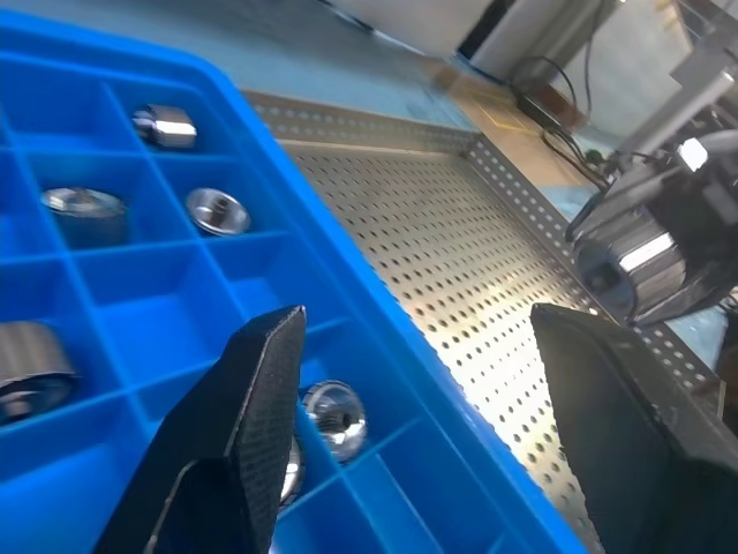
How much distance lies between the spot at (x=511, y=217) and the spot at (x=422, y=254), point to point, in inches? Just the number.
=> 8.8
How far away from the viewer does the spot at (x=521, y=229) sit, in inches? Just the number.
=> 21.2
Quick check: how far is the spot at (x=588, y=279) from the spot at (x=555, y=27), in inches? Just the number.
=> 42.5
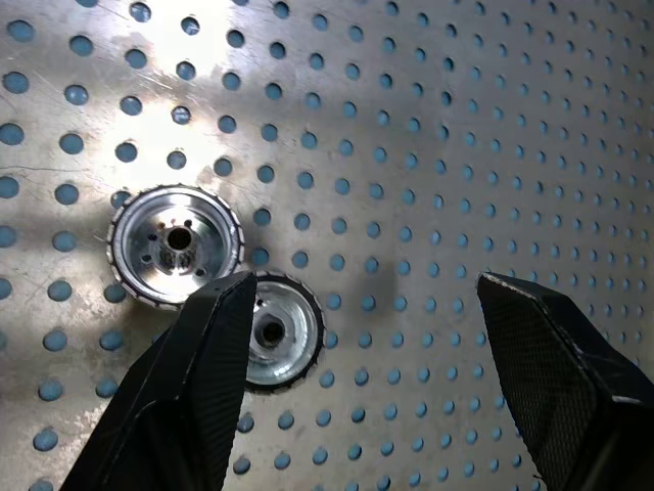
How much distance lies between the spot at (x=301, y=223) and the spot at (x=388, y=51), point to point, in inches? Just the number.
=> 3.4
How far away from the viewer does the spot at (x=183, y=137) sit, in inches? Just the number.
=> 5.8
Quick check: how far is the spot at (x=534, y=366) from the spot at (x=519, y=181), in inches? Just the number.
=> 5.8
